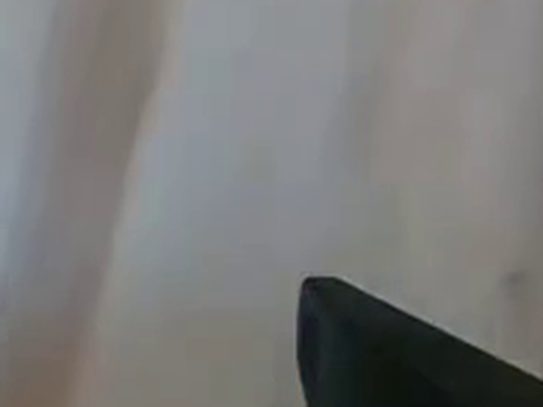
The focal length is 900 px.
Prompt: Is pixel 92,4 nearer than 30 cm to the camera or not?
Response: yes

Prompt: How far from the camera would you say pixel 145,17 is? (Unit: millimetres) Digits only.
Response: 220

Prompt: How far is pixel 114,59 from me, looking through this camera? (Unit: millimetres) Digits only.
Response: 218

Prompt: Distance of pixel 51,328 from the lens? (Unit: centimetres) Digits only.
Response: 20.8

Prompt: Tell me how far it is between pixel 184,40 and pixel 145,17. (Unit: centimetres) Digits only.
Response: 1.1

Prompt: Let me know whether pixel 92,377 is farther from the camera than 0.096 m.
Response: yes

